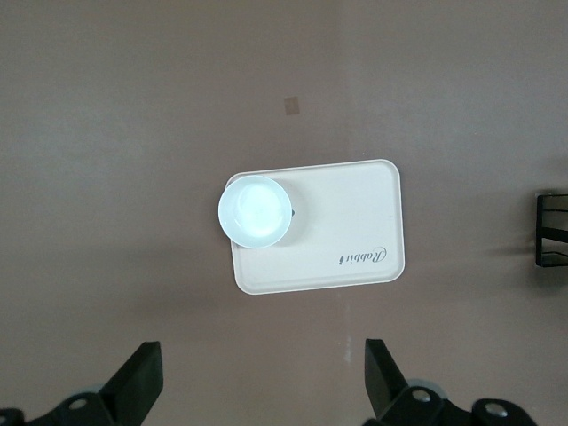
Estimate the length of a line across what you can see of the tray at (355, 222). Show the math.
Real span ≈ 21.9 cm
Opposite edges: (311, 166), (322, 287)
Span in the image = √((322 − 311)² + (287 − 166)²) = 121 px
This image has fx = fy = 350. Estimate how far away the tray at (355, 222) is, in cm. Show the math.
Distance = focal length × real span ÷ span in the image = 350 × 21.9 ÷ 121 = 63.3 cm
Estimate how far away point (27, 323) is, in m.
0.636
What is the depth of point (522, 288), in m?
0.629
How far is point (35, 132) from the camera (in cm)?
59.7
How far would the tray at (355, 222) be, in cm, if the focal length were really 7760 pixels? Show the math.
Distance = focal length × real span ÷ span in the image = 7760 × 21.9 ÷ 121 = 1404.5 cm
